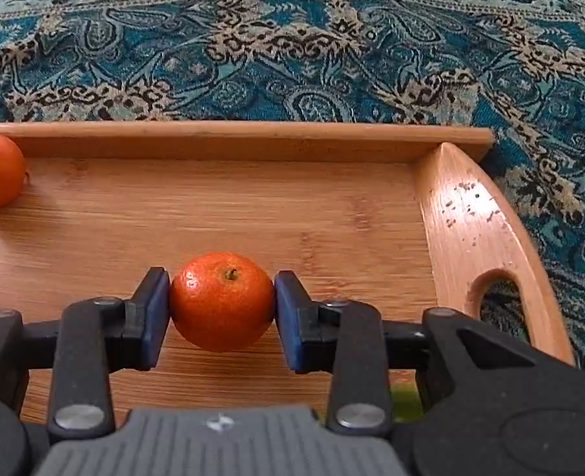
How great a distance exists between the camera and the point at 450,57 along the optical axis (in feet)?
0.931

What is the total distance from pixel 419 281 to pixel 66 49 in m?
0.276

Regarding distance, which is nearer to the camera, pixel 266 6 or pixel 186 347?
pixel 186 347

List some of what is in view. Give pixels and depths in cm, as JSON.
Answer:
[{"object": "orange tangerine", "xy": [221, 300], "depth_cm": 12.8}]

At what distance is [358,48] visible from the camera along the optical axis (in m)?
0.293

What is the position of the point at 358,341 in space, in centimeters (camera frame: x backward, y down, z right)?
(-8.6, 1.9, 1.2)

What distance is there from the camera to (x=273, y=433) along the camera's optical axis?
0.059 m

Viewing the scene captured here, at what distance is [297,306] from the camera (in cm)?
11.0

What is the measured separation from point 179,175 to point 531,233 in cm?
17.3

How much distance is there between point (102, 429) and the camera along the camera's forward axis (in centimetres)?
5.7

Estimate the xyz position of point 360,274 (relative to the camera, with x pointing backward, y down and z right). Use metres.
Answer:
(-0.200, 0.016, 0.028)

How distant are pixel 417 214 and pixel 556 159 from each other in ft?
0.350

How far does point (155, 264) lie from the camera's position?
0.197 meters

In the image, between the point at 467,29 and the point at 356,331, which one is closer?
the point at 356,331

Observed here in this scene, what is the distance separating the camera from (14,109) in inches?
10.18

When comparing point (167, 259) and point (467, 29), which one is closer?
point (167, 259)

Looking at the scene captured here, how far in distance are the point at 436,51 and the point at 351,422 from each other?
0.924 ft

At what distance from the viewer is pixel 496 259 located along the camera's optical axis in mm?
179
